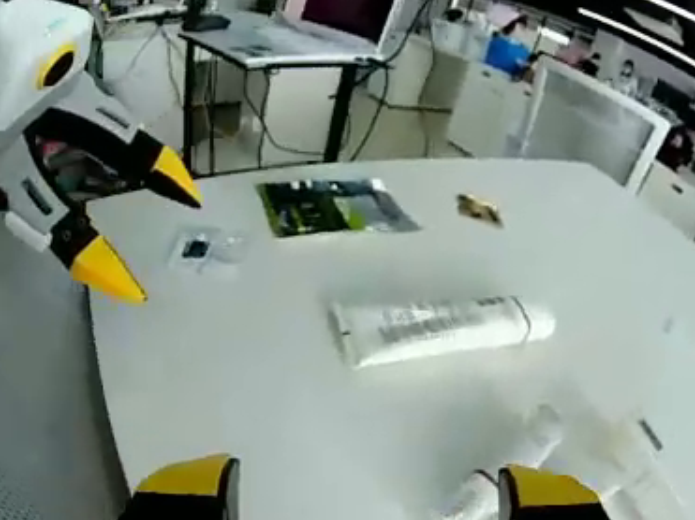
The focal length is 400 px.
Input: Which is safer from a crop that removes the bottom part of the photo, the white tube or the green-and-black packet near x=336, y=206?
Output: the green-and-black packet
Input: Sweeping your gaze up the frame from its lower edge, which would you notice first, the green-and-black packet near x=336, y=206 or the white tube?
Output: the white tube
